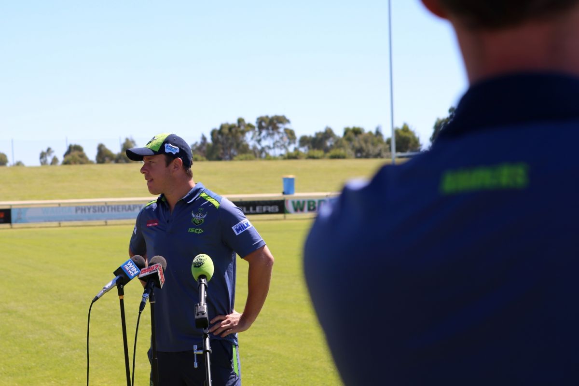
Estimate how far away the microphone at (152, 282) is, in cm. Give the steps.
Edge pixels: (151, 258), (142, 311)
Actual span across the view ≈ 32.7 cm
Span in the image = sqrt((151 - 142)^2 + (311 - 258)^2) = 54 px
Focal length ≈ 660 px
Depth = focal length * actual span / span in the image = 660 * 32.7 / 54 = 399.7 cm
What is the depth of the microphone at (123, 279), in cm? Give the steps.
Edge pixels: (92, 302), (143, 258)
Actual span across the view ≈ 41.1 cm
Span in the image = sqrt((143 - 92)^2 + (302 - 258)^2) = 67 px
Depth = focal length * actual span / span in the image = 660 * 41.1 / 67 = 404.9 cm
